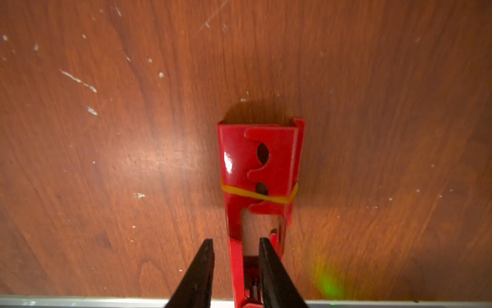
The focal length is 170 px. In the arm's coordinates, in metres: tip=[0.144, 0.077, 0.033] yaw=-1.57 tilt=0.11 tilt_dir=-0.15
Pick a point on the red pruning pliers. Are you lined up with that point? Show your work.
Red pruning pliers: pixel (259, 160)
Spot straight below the gripper: (241, 236)
Offset right in the image ≈ 0.009 m
Offset up in the image ≈ 0.048 m
Image right, in the arm's axes = (cos(yaw), sin(yaw)) = (cos(-1.57), sin(-1.57)) = (0.001, -1.000)
Image up, in the arm's axes = (-sin(yaw), cos(yaw)) = (1.000, 0.001)
Move = offset right × image right + offset up × image up = 0.009 × (0.001, -1.000) + 0.048 × (1.000, 0.001) = (0.048, -0.009) m
Goal = tip + move = (0.144, 0.077) + (0.048, -0.009) = (0.192, 0.068) m
Length of the move = √(0.048² + (-0.009)²) = 0.049 m
Lined up (within 0.02 m)? 0.049 ≥ 0.02, so no
